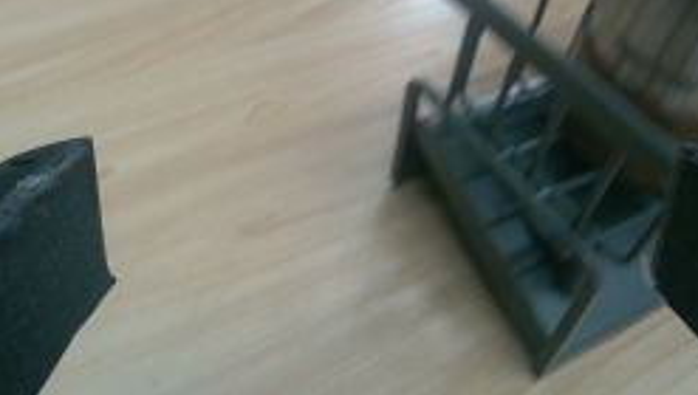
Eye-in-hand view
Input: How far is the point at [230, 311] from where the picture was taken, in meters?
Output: 0.215 m
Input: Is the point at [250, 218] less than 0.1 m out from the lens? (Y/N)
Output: N
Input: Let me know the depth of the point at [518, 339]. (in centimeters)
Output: 21.9 cm
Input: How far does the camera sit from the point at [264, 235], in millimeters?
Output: 237 mm
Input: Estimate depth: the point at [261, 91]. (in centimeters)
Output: 28.9 cm
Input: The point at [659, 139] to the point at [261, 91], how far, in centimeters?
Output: 19.2 cm
